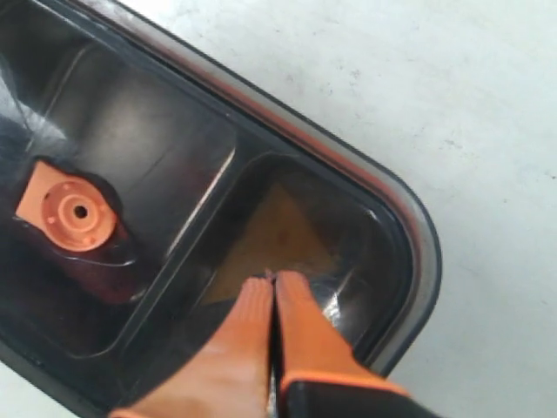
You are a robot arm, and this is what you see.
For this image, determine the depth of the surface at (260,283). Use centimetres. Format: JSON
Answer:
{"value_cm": 10.7}
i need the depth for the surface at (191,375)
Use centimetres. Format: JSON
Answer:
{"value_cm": 7.0}
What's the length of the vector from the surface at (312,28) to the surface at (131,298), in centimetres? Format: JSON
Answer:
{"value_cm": 16.1}
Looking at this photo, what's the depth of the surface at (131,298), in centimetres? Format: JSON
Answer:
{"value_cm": 21.0}
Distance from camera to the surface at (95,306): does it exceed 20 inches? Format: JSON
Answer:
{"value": false}
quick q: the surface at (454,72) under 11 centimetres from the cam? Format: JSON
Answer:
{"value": false}
